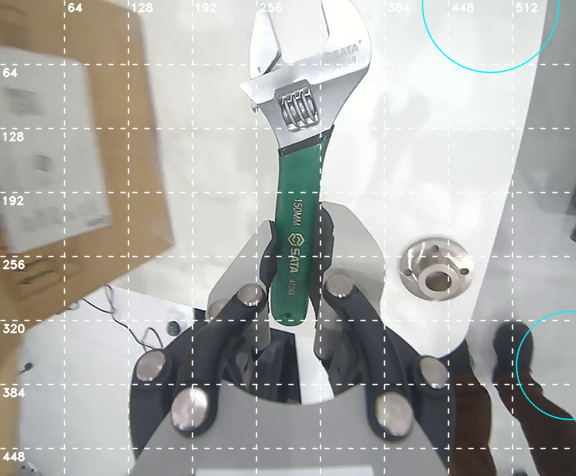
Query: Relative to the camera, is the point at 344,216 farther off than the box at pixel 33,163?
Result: nope
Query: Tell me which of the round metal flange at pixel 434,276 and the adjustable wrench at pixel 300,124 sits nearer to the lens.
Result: the adjustable wrench
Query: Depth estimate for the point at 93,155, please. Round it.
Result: 0.21 metres
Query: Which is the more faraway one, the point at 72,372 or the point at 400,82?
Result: the point at 72,372
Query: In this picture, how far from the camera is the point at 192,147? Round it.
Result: 0.27 metres
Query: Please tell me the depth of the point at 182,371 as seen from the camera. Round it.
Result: 0.07 metres
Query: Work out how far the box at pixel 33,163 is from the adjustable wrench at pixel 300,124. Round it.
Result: 0.19 metres
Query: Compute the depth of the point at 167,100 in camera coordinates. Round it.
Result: 0.26 metres
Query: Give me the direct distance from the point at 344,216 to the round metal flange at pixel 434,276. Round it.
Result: 0.14 metres
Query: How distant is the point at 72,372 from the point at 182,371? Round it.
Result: 2.53 metres
